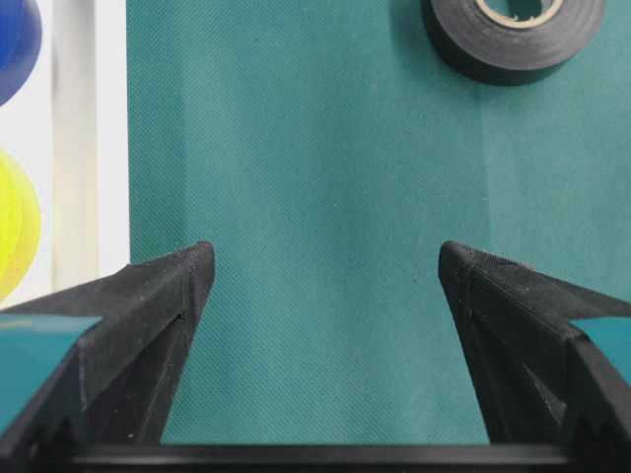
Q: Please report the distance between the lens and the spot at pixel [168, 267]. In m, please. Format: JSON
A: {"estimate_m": 0.139}
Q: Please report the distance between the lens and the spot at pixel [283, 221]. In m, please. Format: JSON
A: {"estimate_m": 0.249}
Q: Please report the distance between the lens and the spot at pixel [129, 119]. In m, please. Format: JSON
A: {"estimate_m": 0.253}
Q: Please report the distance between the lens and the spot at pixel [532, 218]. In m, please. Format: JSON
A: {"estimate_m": 0.251}
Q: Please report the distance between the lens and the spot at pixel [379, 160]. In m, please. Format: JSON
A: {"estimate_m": 0.253}
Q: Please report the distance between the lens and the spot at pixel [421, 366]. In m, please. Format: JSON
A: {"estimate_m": 0.242}
